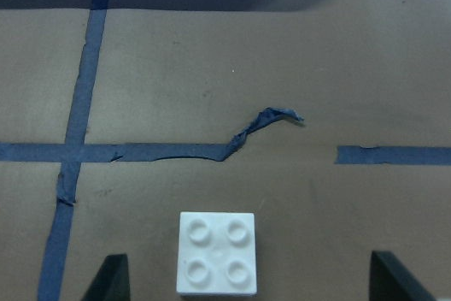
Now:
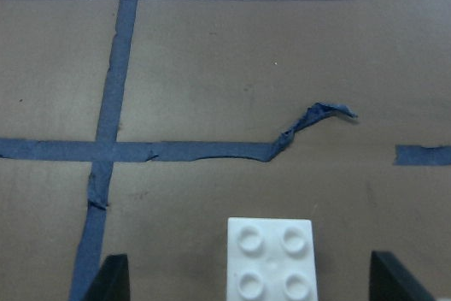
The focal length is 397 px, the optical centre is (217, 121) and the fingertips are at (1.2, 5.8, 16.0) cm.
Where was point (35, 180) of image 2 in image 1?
[8, 179]
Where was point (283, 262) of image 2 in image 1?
[227, 250]
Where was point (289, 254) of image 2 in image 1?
[232, 243]
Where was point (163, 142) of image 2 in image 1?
[127, 144]
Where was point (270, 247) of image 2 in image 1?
[216, 237]
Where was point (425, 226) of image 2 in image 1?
[360, 218]
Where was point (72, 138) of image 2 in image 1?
[43, 141]
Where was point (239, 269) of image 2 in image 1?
[188, 257]
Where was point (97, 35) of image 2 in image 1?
[68, 44]
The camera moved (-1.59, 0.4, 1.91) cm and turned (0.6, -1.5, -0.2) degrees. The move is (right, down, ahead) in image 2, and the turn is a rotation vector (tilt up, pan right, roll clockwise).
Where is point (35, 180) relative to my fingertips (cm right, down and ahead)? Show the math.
Same point in image 1: (8, 179)
Lens distortion: small
With the camera's turn undone = (8, 179) rotated by (-0.6, 1.5, 0.2) degrees = (21, 182)
Disparity in x = 21 - 35 = -14 px
Pixels from centre = 21 - 217 = -196 px
Depth = (focal length * move right - pixels from centre * move ahead) / disparity = (397 * (-1.59) - (-196) * 1.91) / (-14) = (-631.23 - (-374.36)) / (-14) = -256.87 / (-14) = 18.3 cm
Right of the camera = (x - centre x) * depth / focal length = (35 - 217) * 18.3 / 397 = -8.4 cm
Down from the camera = (y - centre y) * depth / focal length = (180 - 121) * 18.3 / 397 = 2.7 cm
From the fingertips = (right, down, depth) - fingertips = (-8.4, 2.7, 18.3) - (1.2, 5.8, 16.0) = (-9.6, -3.1, 2.3) cm
Between the fingers? no
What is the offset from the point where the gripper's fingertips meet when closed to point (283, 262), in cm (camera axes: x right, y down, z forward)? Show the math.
Same point in image 1: (227, 250)
Lens distortion: small
With the camera's turn undone = (227, 250) rotated by (-0.6, 1.5, 0.2) degrees = (237, 255)
Disparity in x = 237 - 283 = -46 px
Pixels from centre = 237 - 217 = 20 px
Depth = (focal length * move right - pixels from centre * move ahead) / disparity = (397 * (-1.59) - 20 * 1.91) / (-46) = (-631.23 - 38.2) / (-46) = -669.43 / (-46) = 14.6 cm
Right of the camera = (x - centre x) * depth / focal length = (283 - 217) * 14.6 / 397 = 2.4 cm
Down from the camera = (y - centre y) * depth / focal length = (262 - 121) * 14.6 / 397 = 5.2 cm
From the fingertips = (right, down, depth) - fingertips = (2.4, 5.2, 14.6) - (1.2, 5.8, 16.0) = (1.2, -0.6, -1.4) cm
Between the fingers? yes
